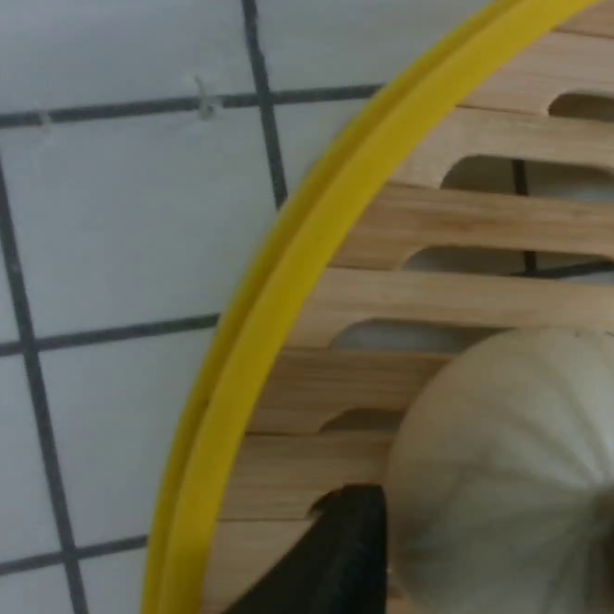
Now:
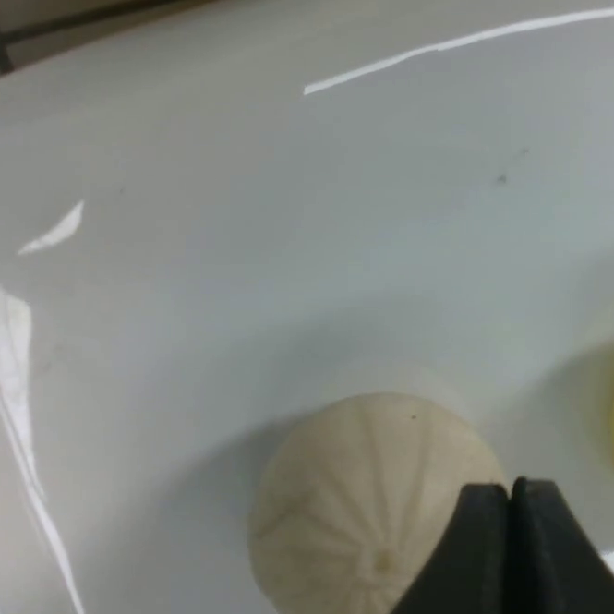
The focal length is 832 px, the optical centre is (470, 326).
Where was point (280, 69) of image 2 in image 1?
out of view
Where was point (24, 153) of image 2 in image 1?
out of view
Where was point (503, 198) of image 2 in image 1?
out of view
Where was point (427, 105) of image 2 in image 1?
out of view
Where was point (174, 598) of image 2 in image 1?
out of view
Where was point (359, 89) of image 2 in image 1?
out of view
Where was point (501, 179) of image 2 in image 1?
out of view
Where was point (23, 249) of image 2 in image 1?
out of view
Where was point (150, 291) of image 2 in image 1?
out of view
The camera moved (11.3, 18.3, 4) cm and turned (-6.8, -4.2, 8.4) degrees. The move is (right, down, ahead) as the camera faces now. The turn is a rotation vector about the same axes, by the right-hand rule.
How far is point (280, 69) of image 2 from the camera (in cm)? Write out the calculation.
In image 1: out of view, so can't triangulate
Estimated depth ~ 16.0 cm
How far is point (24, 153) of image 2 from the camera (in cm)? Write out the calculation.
In image 1: out of view, so can't triangulate
Estimated depth ~ 15.3 cm
